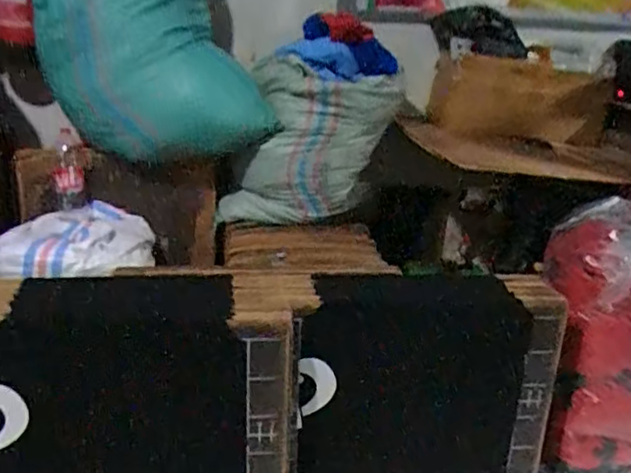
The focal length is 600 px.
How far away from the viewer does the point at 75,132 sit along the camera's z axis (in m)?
1.82

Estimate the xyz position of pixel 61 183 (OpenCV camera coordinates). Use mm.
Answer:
(-781, -162, 1856)

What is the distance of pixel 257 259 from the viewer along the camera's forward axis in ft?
5.86

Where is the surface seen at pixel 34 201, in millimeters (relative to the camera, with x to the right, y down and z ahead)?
(-920, -116, 1975)

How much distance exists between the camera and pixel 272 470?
153.3cm

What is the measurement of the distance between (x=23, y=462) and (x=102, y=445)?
7.34 inches

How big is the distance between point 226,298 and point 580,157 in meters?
1.43

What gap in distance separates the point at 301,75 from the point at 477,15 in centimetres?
69.9

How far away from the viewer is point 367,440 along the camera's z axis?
1.71 meters

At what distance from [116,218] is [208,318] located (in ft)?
2.03

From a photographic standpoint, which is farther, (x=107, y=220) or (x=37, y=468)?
(x=107, y=220)

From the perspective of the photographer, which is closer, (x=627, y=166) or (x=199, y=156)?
(x=199, y=156)

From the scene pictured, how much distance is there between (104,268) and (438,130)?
1159 millimetres

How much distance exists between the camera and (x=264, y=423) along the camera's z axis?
1.50 metres

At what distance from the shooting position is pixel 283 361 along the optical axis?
1446mm

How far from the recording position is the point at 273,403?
1.50 m

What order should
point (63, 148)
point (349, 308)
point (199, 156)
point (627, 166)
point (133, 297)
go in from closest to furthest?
1. point (133, 297)
2. point (349, 308)
3. point (63, 148)
4. point (199, 156)
5. point (627, 166)

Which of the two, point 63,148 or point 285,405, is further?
point 63,148

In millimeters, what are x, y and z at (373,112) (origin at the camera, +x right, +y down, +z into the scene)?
(171, -365, 1772)

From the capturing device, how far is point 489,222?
1.90 m

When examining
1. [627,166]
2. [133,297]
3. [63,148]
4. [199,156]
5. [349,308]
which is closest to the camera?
[133,297]

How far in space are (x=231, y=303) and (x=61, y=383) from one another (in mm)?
440

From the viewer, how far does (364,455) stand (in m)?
1.71
